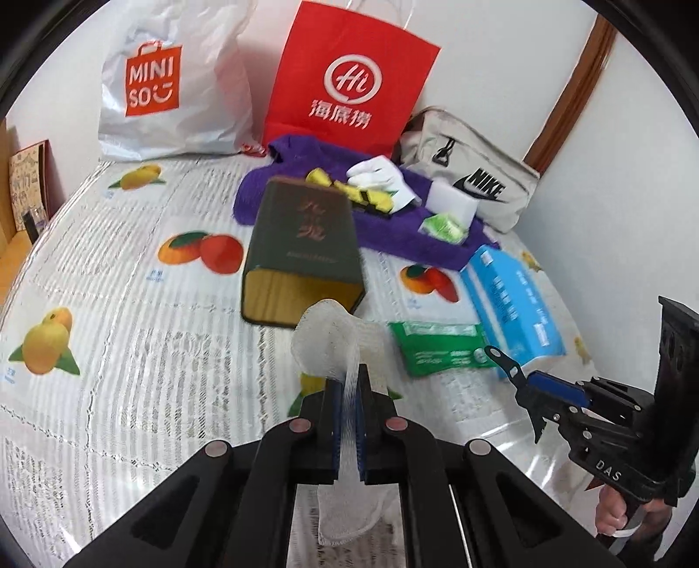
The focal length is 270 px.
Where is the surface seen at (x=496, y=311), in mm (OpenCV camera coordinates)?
(168, 9, 264)

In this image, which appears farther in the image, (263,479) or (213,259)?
(213,259)

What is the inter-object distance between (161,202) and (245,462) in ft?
0.96

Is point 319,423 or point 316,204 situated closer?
point 319,423

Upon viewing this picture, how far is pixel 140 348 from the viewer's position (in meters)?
0.15

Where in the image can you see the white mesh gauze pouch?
[325, 345]

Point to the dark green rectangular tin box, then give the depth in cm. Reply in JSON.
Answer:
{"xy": [302, 248], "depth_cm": 16.8}

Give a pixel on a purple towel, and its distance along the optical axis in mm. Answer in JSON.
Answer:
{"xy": [393, 231], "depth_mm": 280}

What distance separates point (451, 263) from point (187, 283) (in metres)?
0.30

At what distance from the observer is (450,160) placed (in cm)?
42.5

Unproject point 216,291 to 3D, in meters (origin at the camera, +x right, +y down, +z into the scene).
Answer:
(-0.104, -0.010, 0.198)

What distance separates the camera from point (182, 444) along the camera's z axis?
123 millimetres

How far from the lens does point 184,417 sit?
13.4 centimetres

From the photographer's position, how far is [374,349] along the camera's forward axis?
0.465 feet

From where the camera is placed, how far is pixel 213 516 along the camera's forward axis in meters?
0.04

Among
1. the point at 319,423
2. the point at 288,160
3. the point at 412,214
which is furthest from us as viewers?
the point at 412,214

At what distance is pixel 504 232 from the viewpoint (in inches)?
20.81

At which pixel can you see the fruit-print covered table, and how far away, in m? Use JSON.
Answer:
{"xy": [131, 350], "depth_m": 0.143}

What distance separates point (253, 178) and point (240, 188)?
1.6cm

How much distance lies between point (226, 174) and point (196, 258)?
161mm

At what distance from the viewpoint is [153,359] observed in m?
0.15
